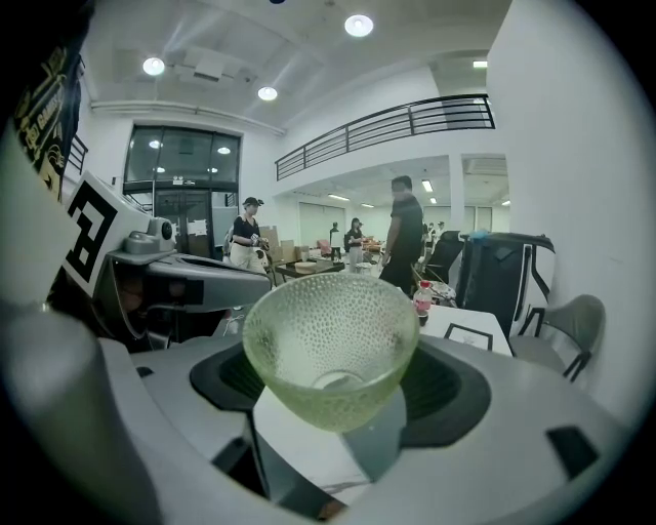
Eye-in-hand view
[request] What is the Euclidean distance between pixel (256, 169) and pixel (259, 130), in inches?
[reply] approx. 61.5 in
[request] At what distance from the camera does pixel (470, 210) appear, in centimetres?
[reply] approx. 514.8 cm
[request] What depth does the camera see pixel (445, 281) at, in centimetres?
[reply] approx. 165.9 cm
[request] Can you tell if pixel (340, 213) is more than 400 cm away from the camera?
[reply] yep
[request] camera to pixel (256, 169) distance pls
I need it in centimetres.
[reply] approx. 459.5 cm
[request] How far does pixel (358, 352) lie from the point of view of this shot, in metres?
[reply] approx. 0.088 m
